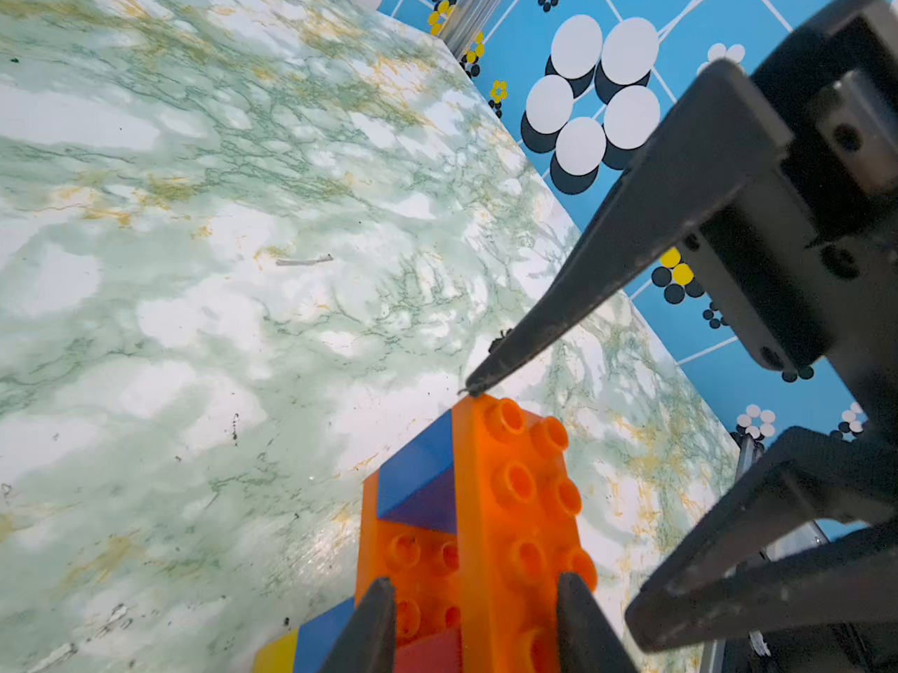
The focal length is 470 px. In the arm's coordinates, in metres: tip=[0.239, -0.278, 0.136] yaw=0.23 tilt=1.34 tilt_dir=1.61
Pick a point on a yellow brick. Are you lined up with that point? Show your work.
Yellow brick: at (272, 669)
Where the gripper would land, going straight down: (465, 599)
Gap right in the image ≈ 0.000 m
Gap up in the image ≈ 0.007 m, after correcting for the viewing angle (in raw pixels, the point is below the landing spot)
Image right, in the arm's axes = (cos(yaw), sin(yaw)) = (cos(0.23), sin(0.23)) = (0.974, 0.228)
Image up, in the arm's axes = (-sin(yaw), cos(yaw)) = (-0.228, 0.974)
Move = gap right · image right + gap up · image up = 0.000 · (0.974, 0.228) + 0.007 · (-0.228, 0.974) = (-0.002, 0.007) m
Target = tip + move = (0.239, -0.278) + (-0.002, 0.007) = (0.237, -0.271) m
Length of the move = √((-0.002)² + 0.007²) = 0.007 m
Lined up (within 0.02 m)? 0.007 < 0.02, so yes
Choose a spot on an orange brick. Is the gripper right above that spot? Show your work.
Orange brick: at (520, 500)
Where the gripper would land, going straight down: (465, 599)
Gap right in the image ≈ 0.006 m
Gap up in the image ≈ 0.017 m
Image right, in the arm's axes = (cos(yaw), sin(yaw)) = (cos(0.23), sin(0.23)) = (0.974, 0.228)
Image up, in the arm's axes = (-sin(yaw), cos(yaw)) = (-0.228, 0.974)
Move = gap right · image right + gap up · image up = 0.006 · (0.974, 0.228) + 0.017 · (-0.228, 0.974) = (0.002, 0.018) m
Target = tip + move = (0.239, -0.278) + (0.002, 0.018) = (0.241, -0.260) m
Length of the move = √(0.002² + 0.018²) = 0.018 m
Lined up (within 0.02 m)? 0.018 < 0.02, so yes
